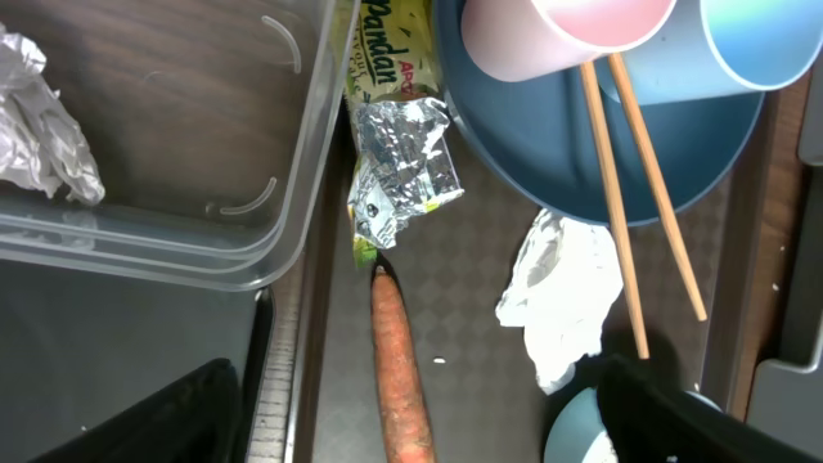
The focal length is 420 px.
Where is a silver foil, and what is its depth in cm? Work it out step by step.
Pixel: (406, 181)
Opposite edges: (396, 101), (407, 226)
Size in pixels = sqrt((407 - 396)^2 + (226 - 101)^2) = 125 px
Actual size: about 6.5 cm
Distance = focal length * actual size / size in pixels = 420 * 6.5 / 125 = 21.8 cm
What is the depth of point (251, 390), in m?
0.217
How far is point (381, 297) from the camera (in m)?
0.219
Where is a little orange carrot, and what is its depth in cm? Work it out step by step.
Pixel: (406, 432)
Opposite edges: (377, 369), (414, 363)
Size in pixels = sqrt((414 - 377)^2 + (369 - 363)^2) = 37 px
Actual size: about 2.0 cm
Distance = focal length * actual size / size in pixels = 420 * 2.0 / 37 = 22.7 cm
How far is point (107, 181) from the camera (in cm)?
19.4
